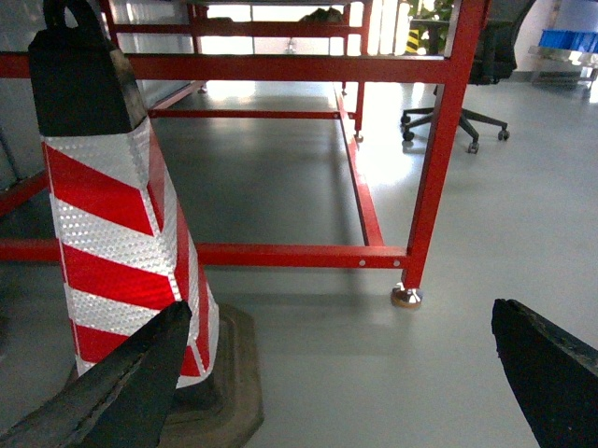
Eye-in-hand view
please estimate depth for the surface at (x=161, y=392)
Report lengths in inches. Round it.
3 inches

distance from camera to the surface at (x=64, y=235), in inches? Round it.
19 inches

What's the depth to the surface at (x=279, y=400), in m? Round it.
0.68 metres

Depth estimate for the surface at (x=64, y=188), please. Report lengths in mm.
448 millimetres

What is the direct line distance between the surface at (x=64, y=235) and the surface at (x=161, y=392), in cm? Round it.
48 centimetres

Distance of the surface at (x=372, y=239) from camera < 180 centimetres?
yes

